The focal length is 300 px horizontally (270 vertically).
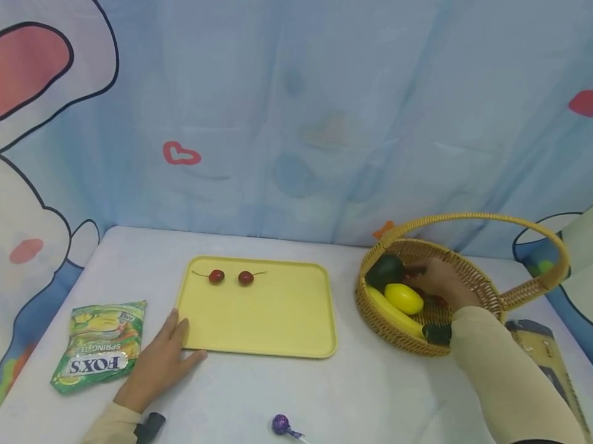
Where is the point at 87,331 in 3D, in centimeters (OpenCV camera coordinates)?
(-36.0, 21.1, 47.9)

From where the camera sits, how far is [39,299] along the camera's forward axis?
1.606ft

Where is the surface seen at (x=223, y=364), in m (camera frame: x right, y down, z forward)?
(-0.125, 0.274, 0.509)

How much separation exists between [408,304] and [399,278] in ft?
0.245

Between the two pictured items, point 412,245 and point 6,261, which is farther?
point 412,245

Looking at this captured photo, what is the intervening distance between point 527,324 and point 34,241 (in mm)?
921

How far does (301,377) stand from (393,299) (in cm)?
23.4

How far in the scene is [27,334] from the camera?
0.462 m

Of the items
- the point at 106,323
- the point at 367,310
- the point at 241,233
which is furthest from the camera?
the point at 241,233

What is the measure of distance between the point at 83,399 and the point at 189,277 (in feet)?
0.910

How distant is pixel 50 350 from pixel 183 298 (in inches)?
9.36

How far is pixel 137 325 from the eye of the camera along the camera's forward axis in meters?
0.522

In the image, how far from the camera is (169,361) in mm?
447

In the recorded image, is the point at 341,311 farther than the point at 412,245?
No

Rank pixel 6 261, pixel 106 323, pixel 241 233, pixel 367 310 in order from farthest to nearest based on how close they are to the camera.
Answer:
pixel 241 233 > pixel 367 310 > pixel 106 323 > pixel 6 261

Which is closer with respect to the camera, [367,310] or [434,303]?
[367,310]

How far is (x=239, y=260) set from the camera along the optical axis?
673mm

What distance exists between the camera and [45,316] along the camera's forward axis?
0.498 m

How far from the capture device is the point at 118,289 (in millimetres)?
576

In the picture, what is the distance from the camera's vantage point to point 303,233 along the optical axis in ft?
2.403

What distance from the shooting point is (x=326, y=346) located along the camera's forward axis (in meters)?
0.564

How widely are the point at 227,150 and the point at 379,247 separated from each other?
1.084 ft

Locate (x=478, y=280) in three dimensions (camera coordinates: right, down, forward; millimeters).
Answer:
(358, 131, 660)
